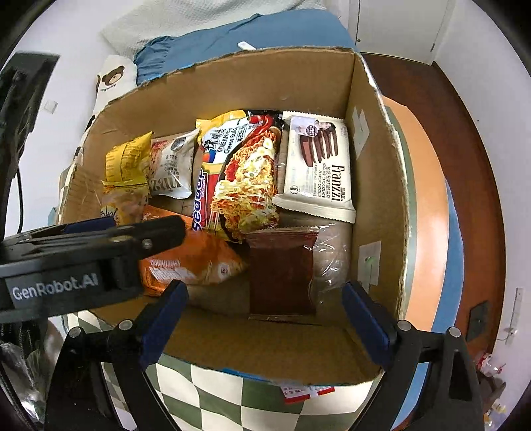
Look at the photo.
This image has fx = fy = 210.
The physical width of the dark red packet comes out to 0.056 meters.
The dark red packet located at [282, 275] and the checked cloth located at [216, 398] are 0.211 meters apart.
The distance between the camera and the checked cloth comes out to 0.200 meters.
